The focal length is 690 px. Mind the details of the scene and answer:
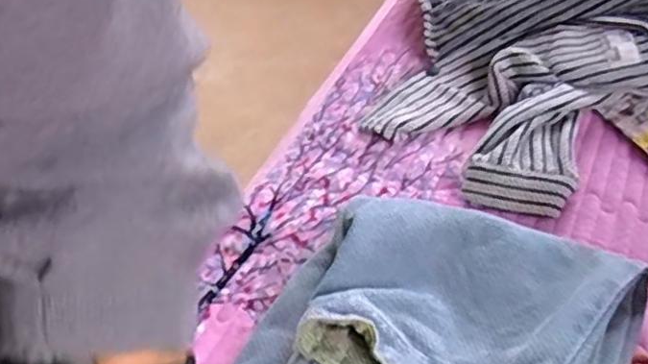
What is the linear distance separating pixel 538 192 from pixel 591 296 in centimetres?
12.7

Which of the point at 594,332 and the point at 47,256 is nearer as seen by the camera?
the point at 47,256

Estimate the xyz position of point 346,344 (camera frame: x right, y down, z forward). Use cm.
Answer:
(1.5, 10.2, 43.6)

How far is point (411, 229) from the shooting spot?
0.48 metres

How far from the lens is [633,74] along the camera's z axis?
1.869ft

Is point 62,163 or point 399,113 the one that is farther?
point 399,113

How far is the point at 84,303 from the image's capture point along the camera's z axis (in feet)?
0.90

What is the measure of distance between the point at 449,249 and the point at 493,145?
12.5 centimetres

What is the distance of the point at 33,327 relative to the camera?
0.913ft

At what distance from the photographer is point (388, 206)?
492 mm

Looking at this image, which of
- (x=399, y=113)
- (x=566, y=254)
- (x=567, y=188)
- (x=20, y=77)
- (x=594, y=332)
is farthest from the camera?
(x=399, y=113)

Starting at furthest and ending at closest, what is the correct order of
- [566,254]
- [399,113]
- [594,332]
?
[399,113] → [566,254] → [594,332]

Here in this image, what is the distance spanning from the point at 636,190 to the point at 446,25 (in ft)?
0.77

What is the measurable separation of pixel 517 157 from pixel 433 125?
9.5 cm

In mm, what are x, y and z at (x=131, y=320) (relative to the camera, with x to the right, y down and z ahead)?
(-75, 54, 285)

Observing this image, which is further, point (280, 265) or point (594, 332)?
point (280, 265)

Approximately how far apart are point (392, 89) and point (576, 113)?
173 millimetres

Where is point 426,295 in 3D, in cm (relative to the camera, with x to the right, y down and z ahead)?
(7.0, 7.7, 46.6)

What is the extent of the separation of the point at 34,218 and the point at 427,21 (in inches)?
18.42

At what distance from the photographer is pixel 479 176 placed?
21.52 inches

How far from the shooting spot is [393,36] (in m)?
0.71

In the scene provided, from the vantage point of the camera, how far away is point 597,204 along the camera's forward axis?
0.53 m

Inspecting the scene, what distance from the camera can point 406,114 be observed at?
2.016 feet
